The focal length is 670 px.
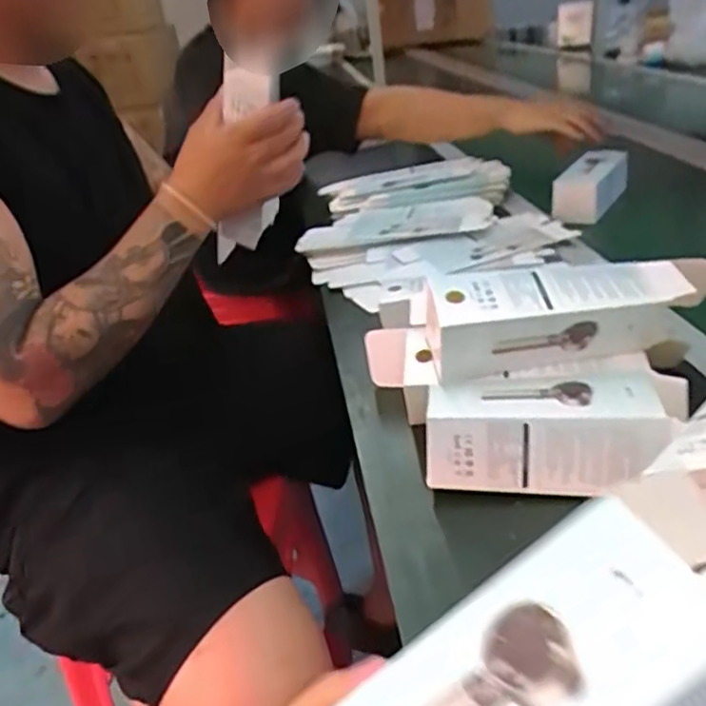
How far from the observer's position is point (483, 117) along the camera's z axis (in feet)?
4.616

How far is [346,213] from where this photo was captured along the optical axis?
3.624 ft

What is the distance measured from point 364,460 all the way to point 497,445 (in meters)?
0.135

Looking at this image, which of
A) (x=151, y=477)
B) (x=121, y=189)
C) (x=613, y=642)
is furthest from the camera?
(x=121, y=189)

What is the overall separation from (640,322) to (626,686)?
1.178 feet

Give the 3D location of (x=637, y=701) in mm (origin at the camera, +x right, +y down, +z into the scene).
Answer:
(83, 102, 195)

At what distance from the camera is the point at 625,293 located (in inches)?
19.63

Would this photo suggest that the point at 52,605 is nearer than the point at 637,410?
No

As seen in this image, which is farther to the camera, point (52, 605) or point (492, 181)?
point (492, 181)

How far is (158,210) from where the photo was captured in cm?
66.7

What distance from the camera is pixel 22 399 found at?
0.620m

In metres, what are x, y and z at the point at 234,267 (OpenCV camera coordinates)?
(-0.258, -0.185, 1.452)

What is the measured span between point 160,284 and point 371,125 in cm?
77.5

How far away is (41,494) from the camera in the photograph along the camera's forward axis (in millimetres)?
736

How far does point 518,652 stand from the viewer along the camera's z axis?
21.5 cm

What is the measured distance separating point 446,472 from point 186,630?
0.957 ft

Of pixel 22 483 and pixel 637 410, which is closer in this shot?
pixel 637 410

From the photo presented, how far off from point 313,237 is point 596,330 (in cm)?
57.5

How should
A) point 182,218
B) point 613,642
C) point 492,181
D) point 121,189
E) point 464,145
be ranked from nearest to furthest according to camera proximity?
point 613,642 < point 182,218 < point 121,189 < point 492,181 < point 464,145

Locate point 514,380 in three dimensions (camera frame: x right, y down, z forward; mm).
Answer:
(125, 21, 519)

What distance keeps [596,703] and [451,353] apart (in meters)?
0.321

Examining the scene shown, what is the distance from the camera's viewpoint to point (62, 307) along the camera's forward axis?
2.029 feet

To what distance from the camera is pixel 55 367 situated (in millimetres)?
598
